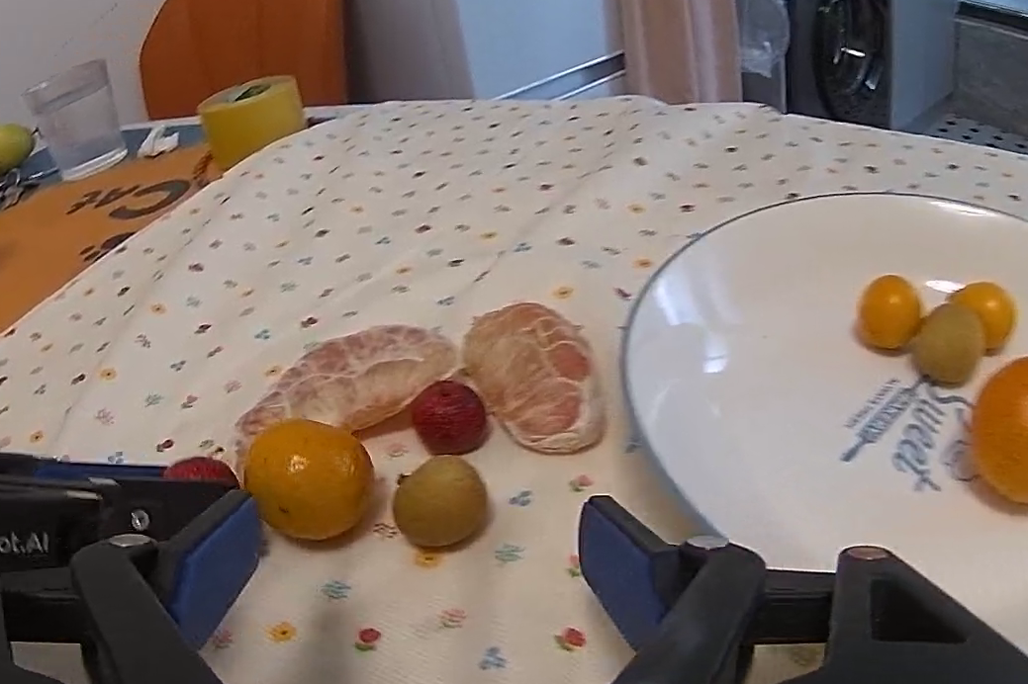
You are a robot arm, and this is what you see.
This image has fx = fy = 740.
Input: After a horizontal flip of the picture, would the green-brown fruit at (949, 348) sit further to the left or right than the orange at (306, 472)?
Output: Left.
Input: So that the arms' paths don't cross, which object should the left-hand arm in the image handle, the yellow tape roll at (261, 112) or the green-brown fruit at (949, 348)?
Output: The yellow tape roll.
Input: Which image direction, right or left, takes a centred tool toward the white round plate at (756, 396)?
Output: Right.
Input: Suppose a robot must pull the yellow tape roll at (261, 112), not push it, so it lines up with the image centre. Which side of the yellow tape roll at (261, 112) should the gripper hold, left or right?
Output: Right.
